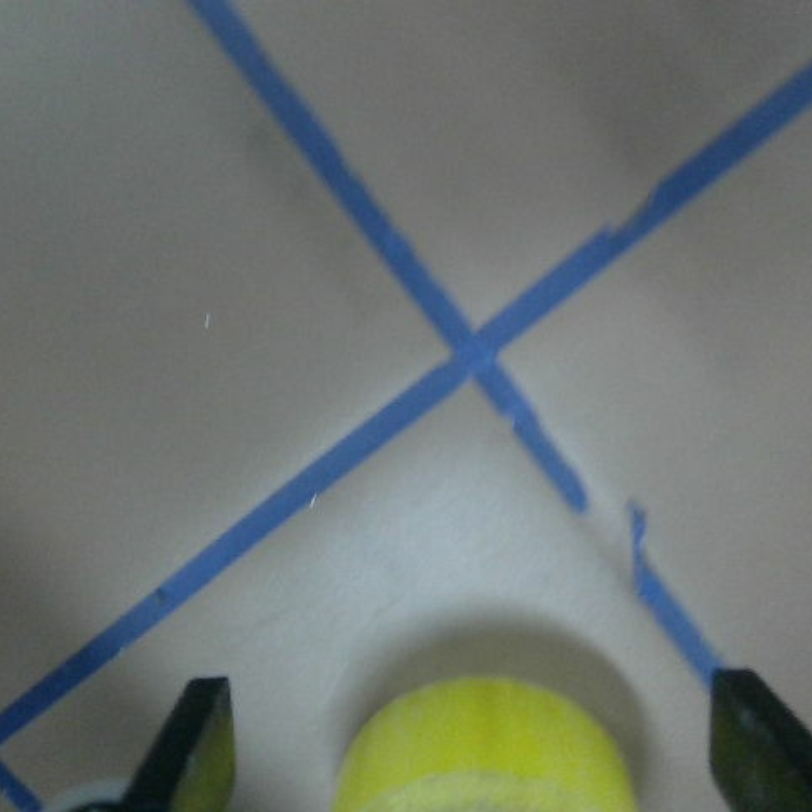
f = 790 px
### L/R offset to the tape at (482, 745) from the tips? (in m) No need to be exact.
Probably 0.01 metres right.

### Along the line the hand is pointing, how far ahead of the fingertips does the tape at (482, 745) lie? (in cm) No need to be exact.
8 centimetres more.

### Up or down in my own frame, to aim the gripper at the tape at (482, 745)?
Move down.

